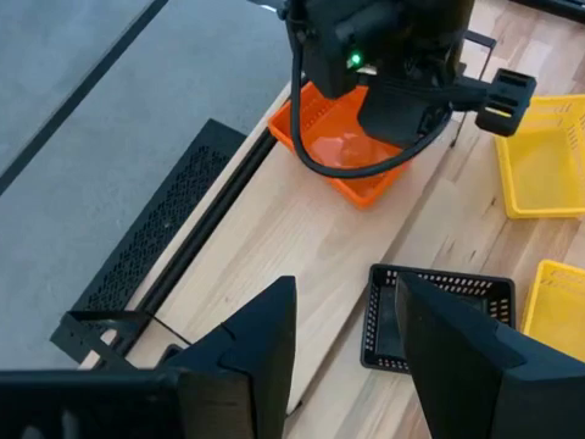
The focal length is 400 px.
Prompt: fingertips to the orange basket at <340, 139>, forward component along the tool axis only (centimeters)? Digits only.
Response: 42

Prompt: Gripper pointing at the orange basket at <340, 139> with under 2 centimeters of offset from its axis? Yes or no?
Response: No

